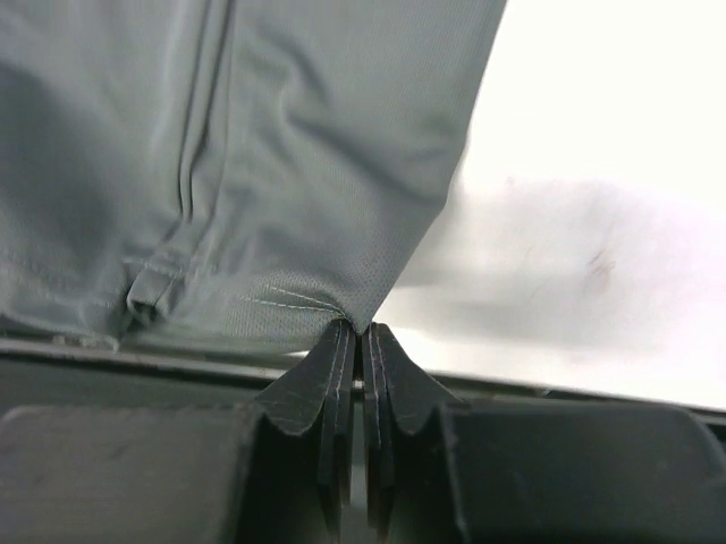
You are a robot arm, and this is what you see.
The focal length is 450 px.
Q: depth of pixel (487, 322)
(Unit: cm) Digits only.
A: 20.2
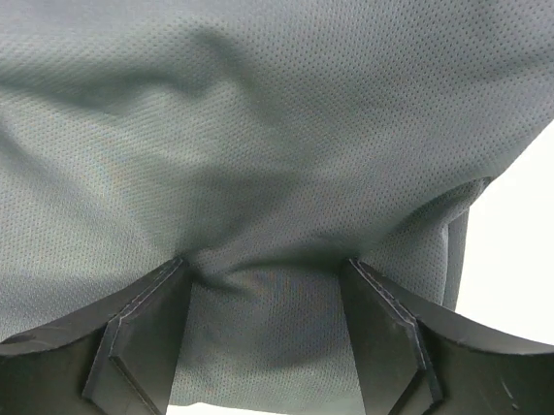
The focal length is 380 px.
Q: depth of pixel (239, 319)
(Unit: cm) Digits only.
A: 14.9
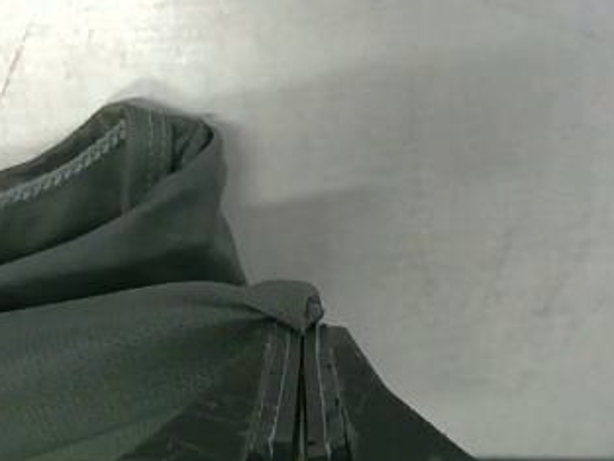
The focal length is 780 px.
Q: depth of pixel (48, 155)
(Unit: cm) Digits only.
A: 20.7
